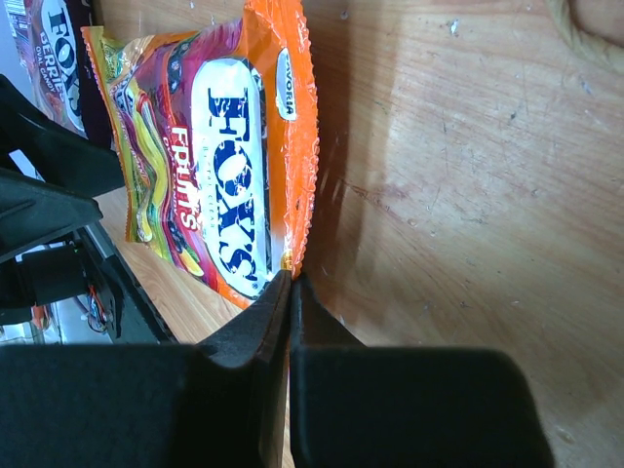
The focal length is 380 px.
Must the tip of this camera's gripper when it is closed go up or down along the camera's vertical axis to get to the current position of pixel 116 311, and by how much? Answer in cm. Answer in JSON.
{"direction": "down", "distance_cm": 6.5}

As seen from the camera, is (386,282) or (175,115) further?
(175,115)

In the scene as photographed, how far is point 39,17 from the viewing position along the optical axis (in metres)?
0.30

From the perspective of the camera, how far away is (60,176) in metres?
0.28

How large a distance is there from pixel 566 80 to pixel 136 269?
351mm

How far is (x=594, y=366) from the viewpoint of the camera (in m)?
0.09

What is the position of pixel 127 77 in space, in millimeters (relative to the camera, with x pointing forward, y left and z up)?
(185, 90, 76)

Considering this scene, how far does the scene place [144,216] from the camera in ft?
0.70

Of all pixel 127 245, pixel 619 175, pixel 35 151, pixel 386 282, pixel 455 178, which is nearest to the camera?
pixel 619 175

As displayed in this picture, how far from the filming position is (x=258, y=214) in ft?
0.47

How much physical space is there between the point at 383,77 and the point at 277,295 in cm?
7.5

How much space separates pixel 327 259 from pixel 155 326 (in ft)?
0.85

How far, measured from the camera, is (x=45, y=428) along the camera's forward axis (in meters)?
0.03

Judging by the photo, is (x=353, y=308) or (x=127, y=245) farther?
(x=127, y=245)

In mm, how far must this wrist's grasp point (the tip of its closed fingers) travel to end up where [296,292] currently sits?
30

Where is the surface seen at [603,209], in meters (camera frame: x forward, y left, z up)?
(0.084, -0.066, 0.005)

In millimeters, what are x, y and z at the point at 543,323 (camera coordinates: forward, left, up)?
(98, -61, -24)

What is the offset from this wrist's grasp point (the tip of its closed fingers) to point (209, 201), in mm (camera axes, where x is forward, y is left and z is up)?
(10, 36, 32)

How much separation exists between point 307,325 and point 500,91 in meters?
0.07

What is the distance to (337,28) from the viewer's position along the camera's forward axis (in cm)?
12.7

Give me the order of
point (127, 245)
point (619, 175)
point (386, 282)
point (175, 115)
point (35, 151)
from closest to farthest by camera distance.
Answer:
point (619, 175), point (386, 282), point (175, 115), point (35, 151), point (127, 245)

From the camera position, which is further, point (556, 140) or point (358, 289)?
point (358, 289)

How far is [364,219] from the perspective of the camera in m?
0.14

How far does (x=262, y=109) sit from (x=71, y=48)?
247 millimetres

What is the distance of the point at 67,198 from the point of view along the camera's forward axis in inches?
8.60

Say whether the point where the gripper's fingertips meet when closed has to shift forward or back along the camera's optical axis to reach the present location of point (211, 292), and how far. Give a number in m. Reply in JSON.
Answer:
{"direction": "forward", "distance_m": 0.092}
